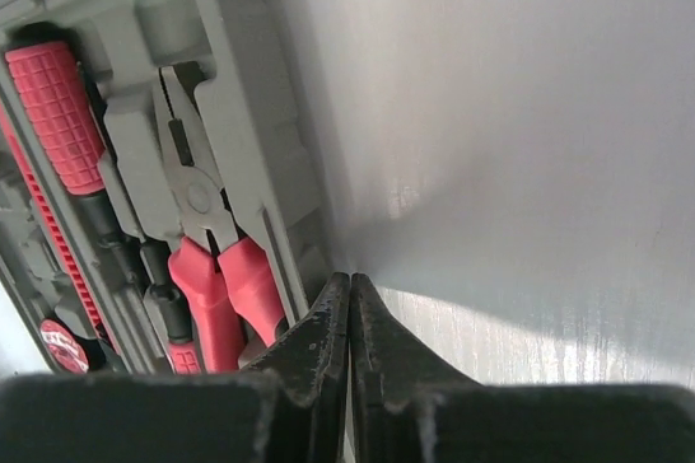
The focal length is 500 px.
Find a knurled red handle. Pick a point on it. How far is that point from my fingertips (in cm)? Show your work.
Where the fingertips would meet: at (347, 282), depth ≈ 14.9 cm
Knurled red handle: at (51, 92), depth ≈ 16.8 cm
Forward = object depth - fingertip depth = 16.8 - 14.9 = 1.9 cm
Right of the fingertips ≈ -10.2 cm
Down from the fingertips ≈ -6.3 cm
Total distance = sqrt(forward^2 + right^2 + down^2) = sqrt(1.9^2 + (-10.2)^2 + (-6.3)^2) = 12.1 cm
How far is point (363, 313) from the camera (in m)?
0.107
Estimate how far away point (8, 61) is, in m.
0.167
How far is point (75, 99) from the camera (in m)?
0.172
